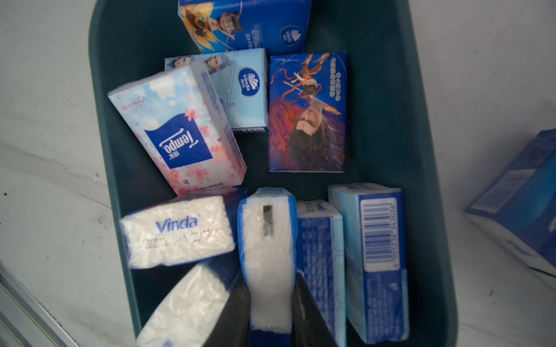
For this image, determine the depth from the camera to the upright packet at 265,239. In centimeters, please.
8 cm

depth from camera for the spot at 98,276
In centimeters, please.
18 cm

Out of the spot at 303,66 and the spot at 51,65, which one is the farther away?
the spot at 51,65

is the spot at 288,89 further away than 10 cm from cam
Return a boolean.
true

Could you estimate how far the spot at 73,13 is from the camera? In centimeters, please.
18 cm

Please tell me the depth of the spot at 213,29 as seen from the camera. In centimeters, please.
13 cm

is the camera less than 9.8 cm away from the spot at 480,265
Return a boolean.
false

